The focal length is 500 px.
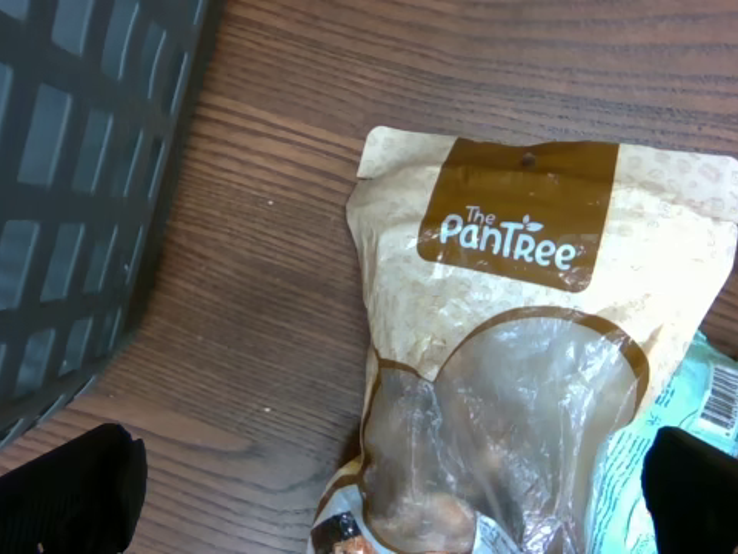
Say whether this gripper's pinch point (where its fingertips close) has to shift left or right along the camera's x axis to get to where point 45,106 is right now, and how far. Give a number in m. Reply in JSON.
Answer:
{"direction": "left", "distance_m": 0.084}

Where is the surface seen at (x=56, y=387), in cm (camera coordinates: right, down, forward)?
(-11.1, 3.9, 17.8)

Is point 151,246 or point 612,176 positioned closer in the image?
point 612,176

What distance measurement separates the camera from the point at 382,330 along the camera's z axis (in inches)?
8.24

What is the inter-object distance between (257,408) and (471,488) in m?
0.12

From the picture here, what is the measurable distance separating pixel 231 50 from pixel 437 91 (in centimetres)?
10.5

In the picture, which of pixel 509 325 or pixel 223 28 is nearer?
pixel 509 325

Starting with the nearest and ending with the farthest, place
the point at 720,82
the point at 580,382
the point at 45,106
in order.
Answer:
the point at 45,106 → the point at 580,382 → the point at 720,82

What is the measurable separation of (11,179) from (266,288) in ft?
0.45

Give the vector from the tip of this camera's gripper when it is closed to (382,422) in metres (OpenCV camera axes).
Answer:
(0.005, 0.027, 0.115)

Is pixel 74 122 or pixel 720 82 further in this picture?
pixel 720 82

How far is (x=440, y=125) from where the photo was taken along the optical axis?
0.796 feet

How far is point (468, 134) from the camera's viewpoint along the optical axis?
242 millimetres

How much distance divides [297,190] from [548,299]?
131 mm

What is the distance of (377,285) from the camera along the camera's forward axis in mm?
214

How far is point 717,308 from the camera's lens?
23.5 cm

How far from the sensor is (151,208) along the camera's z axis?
213 millimetres

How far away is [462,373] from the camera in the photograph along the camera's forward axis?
19.5cm

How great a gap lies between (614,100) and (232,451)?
0.26m

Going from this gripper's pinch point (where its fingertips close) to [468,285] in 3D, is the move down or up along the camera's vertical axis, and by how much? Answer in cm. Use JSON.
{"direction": "up", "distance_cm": 3.1}

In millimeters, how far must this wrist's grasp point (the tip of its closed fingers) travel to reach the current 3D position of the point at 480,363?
108

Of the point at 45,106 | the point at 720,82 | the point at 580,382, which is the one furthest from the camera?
the point at 720,82

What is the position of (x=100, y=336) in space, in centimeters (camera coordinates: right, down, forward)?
(-10.7, 2.4, 20.1)

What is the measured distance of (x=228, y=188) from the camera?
9.99 inches

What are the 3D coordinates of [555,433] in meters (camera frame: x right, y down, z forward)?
(0.070, 0.058, 0.185)

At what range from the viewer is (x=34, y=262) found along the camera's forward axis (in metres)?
0.14

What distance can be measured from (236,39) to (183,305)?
13.7 centimetres
